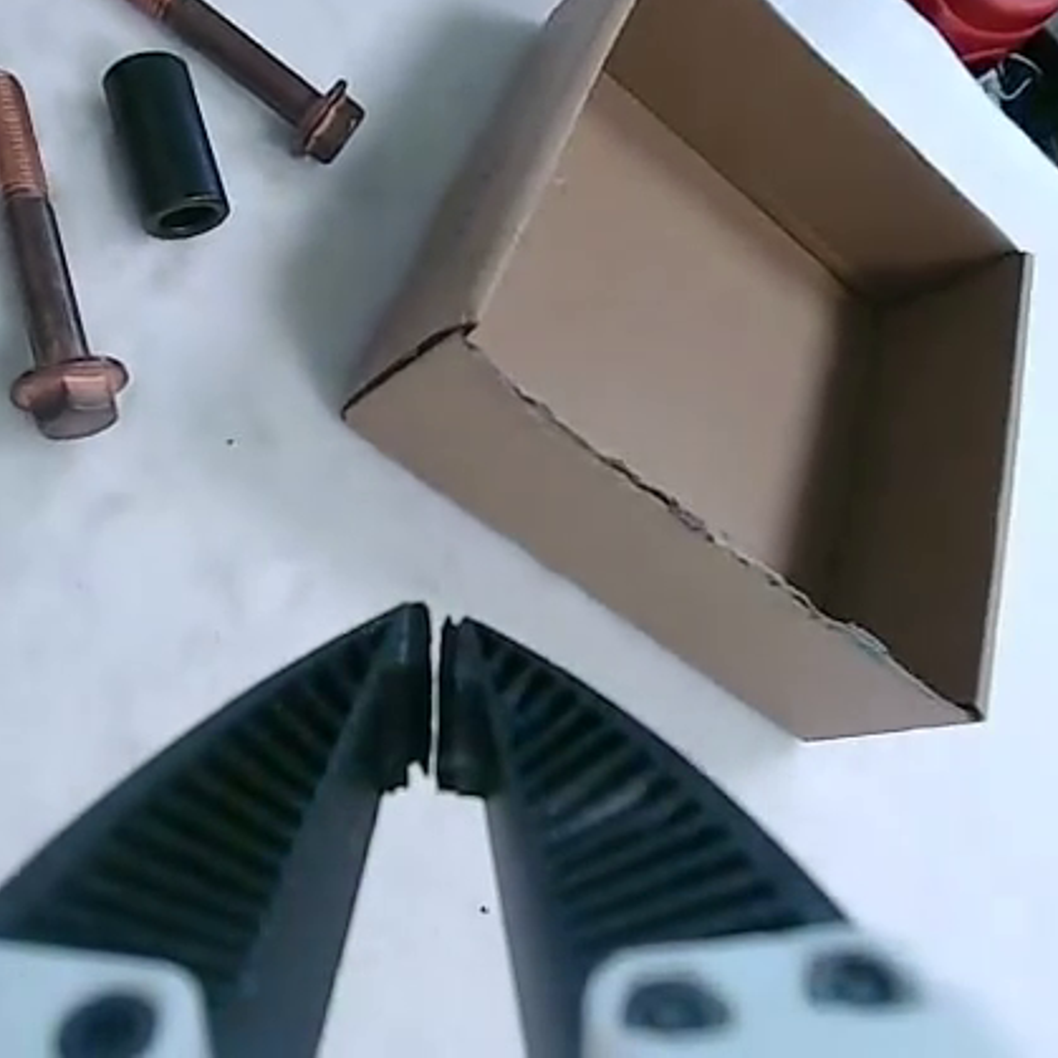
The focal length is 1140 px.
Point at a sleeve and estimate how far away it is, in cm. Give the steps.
Pixel: (165, 142)
Edge pixels: (138, 53), (192, 234)
Apparent span = sqrt((192 - 138)^2 + (234 - 53)^2) = 189 px
True span ≈ 3.6 cm
Depth = focal length * true span / apparent span = 1140 * 3.6 / 189 = 21.7 cm
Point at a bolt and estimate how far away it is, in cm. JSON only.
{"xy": [44, 253], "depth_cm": 20.7}
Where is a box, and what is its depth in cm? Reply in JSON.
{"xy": [718, 352], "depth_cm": 31.4}
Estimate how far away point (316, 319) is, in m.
0.25
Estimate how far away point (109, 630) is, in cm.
20.3
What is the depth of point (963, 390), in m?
0.31
